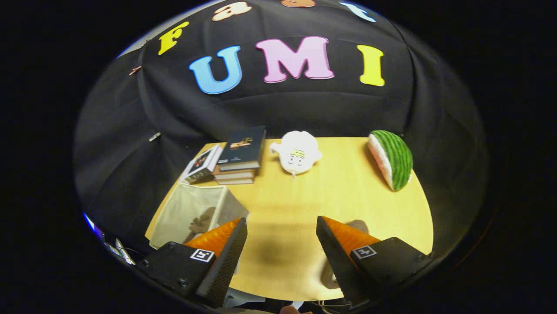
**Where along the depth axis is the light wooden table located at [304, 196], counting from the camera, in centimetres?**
44.9 cm or so.

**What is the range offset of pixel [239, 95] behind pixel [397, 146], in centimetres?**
29.3 cm.

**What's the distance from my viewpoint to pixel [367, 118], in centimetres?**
Approximately 70.8 cm.

